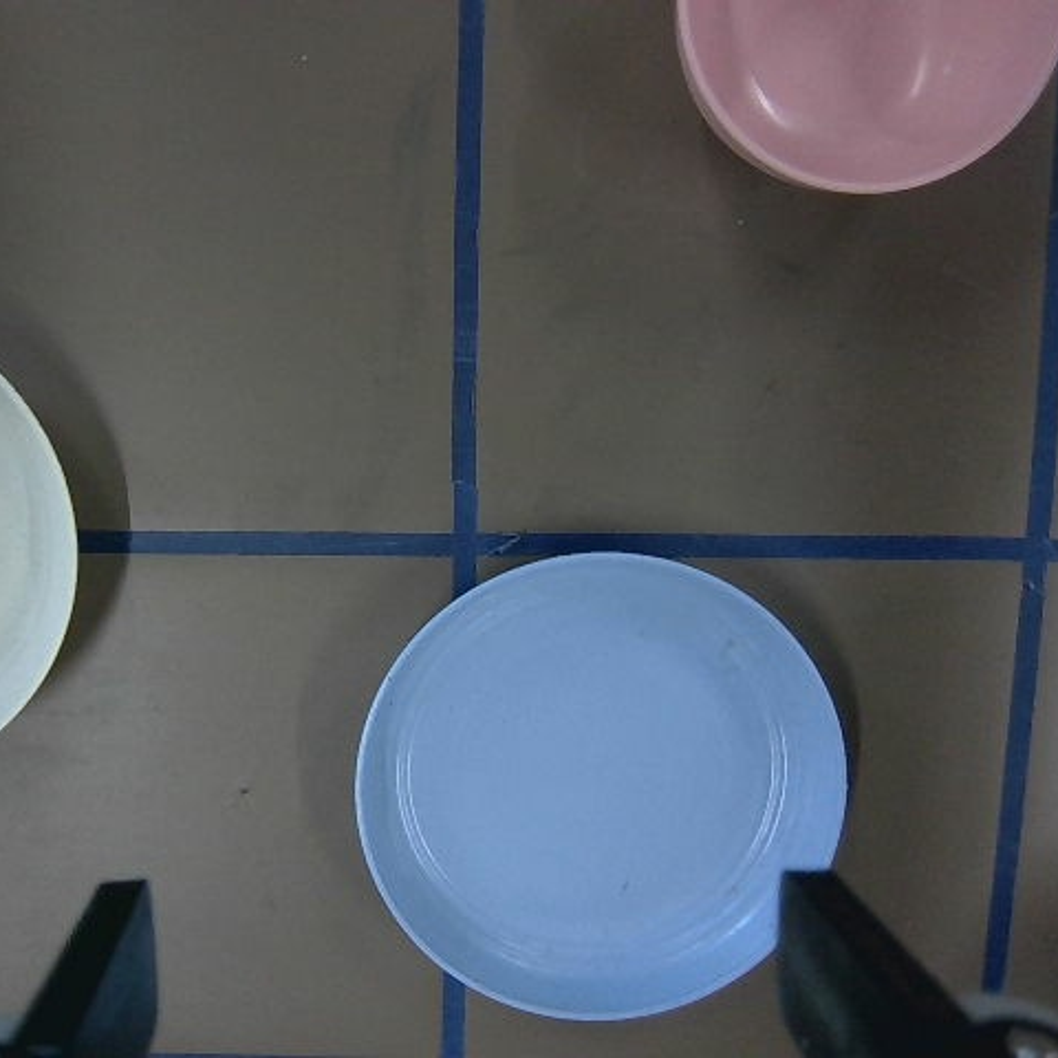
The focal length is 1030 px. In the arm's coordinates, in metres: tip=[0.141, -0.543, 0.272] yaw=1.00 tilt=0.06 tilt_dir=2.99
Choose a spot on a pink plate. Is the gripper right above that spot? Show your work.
Pink plate: pixel (860, 98)
Where the gripper would land: (430, 632)
Offset right in the picture ≈ 0.170 m
Offset up in the picture ≈ 0.207 m
Picture right, in the arm's axes = (cos(yaw), sin(yaw)) = (cos(1.00), sin(1.00)) = (0.540, 0.841)
Picture up, in the arm's axes = (-sin(yaw), cos(yaw)) = (-0.841, 0.540)
Move = offset right × picture right + offset up × picture up = 0.170 × (0.540, 0.841) + 0.207 × (-0.841, 0.540) = (-0.082, 0.255) m
Goal = tip + move = (0.141, -0.543) + (-0.082, 0.255) = (0.059, -0.288) m
Length of the move = √((-0.082)² + 0.255²) = 0.268 m
Lined up (within 0.02 m)? 0.268 ≥ 0.02, so no
